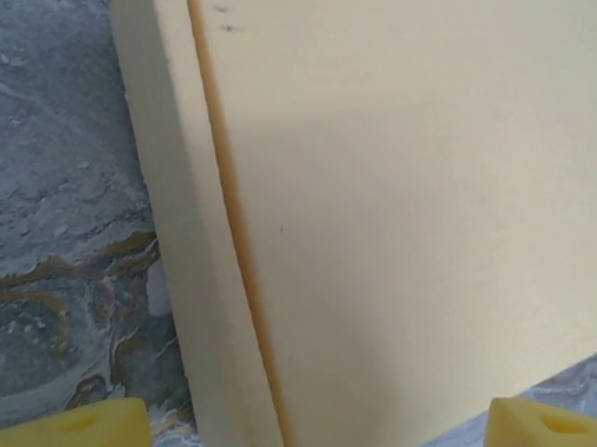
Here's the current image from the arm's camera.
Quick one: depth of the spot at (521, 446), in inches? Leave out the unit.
3.1
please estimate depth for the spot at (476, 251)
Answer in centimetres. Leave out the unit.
11.8
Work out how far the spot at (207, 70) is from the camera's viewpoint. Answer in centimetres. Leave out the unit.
9.5
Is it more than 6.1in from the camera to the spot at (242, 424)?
no
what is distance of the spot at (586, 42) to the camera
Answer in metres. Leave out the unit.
0.147
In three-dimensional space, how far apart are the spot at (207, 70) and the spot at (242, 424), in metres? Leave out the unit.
0.061
